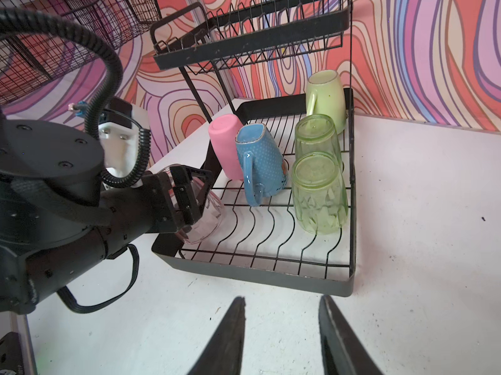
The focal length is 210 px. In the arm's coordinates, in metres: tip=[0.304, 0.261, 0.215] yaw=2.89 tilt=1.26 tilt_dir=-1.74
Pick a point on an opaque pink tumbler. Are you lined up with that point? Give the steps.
Opaque pink tumbler: at (224, 127)
Going straight down, the gripper lands at: (319, 369)
Error right in the picture: about -0.108 m
Error up in the picture: about 0.301 m
Picture right, in the arm's axes = (cos(yaw), sin(yaw)) = (cos(2.89), sin(2.89)) = (-0.969, 0.249)
Picture up, in the arm's axes = (-sin(yaw), cos(yaw)) = (-0.249, -0.969)
Move = error right * picture right + error up * picture up = -0.108 * (-0.969, 0.249) + 0.301 * (-0.249, -0.969) = (0.030, -0.319) m
Goal = tip + move = (0.304, 0.261) + (0.030, -0.319) = (0.334, -0.058) m
Length of the move = sqrt(0.030^2 + (-0.319)^2) = 0.320 m
Lined up (within 0.02 m)? 0.320 >= 0.02, so no
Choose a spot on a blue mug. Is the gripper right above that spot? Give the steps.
Blue mug: at (260, 157)
Going straight down, the gripper lands at: (319, 369)
Error right in the picture: about -0.048 m
Error up in the picture: about 0.233 m
Picture right, in the arm's axes = (cos(yaw), sin(yaw)) = (cos(2.89), sin(2.89)) = (-0.969, 0.249)
Picture up, in the arm's axes = (-sin(yaw), cos(yaw)) = (-0.249, -0.969)
Move = error right * picture right + error up * picture up = -0.048 * (-0.969, 0.249) + 0.233 * (-0.249, -0.969) = (-0.012, -0.238) m
Goal = tip + move = (0.304, 0.261) + (-0.012, -0.238) = (0.292, 0.023) m
Length of the move = sqrt((-0.012)^2 + (-0.238)^2) = 0.238 m
Lined up (within 0.02 m)? 0.238 >= 0.02, so no
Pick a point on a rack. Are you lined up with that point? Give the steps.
Rack: at (260, 247)
Going straight down, the gripper lands at: (319, 369)
Error right in the picture: about -0.070 m
Error up in the picture: about 0.139 m
Picture right, in the arm's axes = (cos(yaw), sin(yaw)) = (cos(2.89), sin(2.89)) = (-0.969, 0.249)
Picture up, in the arm's axes = (-sin(yaw), cos(yaw)) = (-0.249, -0.969)
Move = error right * picture right + error up * picture up = -0.070 * (-0.969, 0.249) + 0.139 * (-0.249, -0.969) = (0.033, -0.152) m
Goal = tip + move = (0.304, 0.261) + (0.033, -0.152) = (0.337, 0.109) m
Length of the move = sqrt(0.033^2 + (-0.152)^2) = 0.156 m
Lined up (within 0.02 m)? 0.156 >= 0.02, so no
